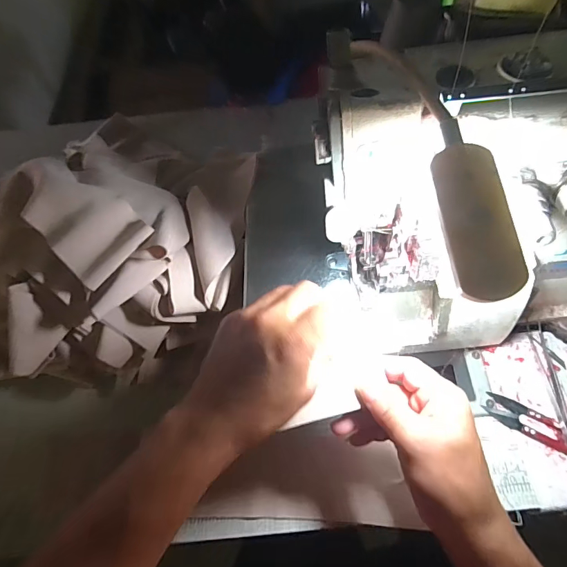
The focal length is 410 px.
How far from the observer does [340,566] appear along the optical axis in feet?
1.50

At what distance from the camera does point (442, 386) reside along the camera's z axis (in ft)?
0.85

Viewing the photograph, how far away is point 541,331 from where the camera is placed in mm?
371

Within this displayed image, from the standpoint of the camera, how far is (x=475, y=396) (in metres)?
0.36

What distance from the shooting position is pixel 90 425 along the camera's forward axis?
408 millimetres

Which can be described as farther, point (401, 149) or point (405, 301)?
point (405, 301)

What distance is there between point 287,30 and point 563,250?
0.84 meters

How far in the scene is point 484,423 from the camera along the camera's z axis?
13.80 inches

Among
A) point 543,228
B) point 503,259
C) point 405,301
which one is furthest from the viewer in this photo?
point 405,301

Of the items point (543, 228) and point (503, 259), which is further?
point (543, 228)

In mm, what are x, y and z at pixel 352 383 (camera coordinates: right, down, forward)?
(49, 69, 281)

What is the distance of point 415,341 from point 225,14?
1.73 m

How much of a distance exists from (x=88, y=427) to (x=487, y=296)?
0.38 metres

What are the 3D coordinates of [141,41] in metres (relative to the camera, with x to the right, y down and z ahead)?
(-0.514, -0.885, 1.508)

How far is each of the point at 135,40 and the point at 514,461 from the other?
175.4 centimetres

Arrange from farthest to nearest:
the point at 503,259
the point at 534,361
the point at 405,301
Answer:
the point at 534,361 > the point at 405,301 > the point at 503,259

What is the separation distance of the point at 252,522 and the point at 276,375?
18.5 centimetres

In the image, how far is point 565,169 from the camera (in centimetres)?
22.7

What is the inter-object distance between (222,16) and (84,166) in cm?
156.1

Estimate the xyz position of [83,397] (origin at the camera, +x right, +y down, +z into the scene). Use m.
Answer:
(-0.191, 0.110, 0.415)

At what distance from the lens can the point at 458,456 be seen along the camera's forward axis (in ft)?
0.75

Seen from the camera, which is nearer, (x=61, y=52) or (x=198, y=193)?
(x=198, y=193)

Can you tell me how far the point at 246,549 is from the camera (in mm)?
485
